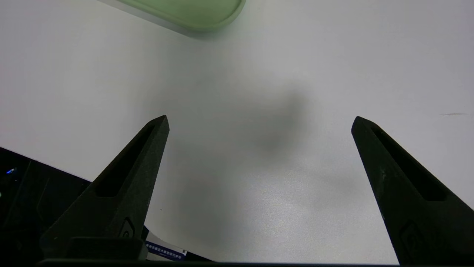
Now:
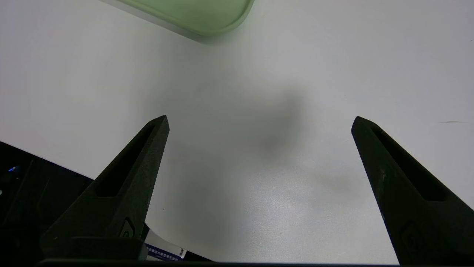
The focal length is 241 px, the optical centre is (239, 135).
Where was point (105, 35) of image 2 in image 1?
[98, 33]
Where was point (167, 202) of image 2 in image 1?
[166, 202]
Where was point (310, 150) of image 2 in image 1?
[310, 147]
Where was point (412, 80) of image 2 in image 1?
[414, 73]
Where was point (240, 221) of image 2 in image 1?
[240, 220]
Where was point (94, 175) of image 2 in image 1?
[92, 177]
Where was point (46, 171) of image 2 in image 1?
[44, 173]
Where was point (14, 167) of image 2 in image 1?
[12, 169]
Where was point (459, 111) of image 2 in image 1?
[462, 103]
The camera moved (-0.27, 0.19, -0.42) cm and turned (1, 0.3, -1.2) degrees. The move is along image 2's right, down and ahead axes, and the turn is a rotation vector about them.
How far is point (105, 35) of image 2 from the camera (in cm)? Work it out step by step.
Match in image 1: (98, 33)
Lens distortion: small
Corrected for the turn = (98, 33) rotated by (-1, -0.3, 1.2) degrees = (99, 35)
Disparity in x = 99 - 105 = -6 px, too small to triangulate
Estimated depth ≈ 19.9 cm
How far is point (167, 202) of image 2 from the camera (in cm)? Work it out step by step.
Match in image 1: (166, 202)
Lens distortion: small
Corrected for the turn = (166, 202) rotated by (-1, -0.3, 1.2) degrees = (163, 205)
Disparity in x = 163 - 167 = -4 px, too small to triangulate
Estimated depth ≈ 20.0 cm
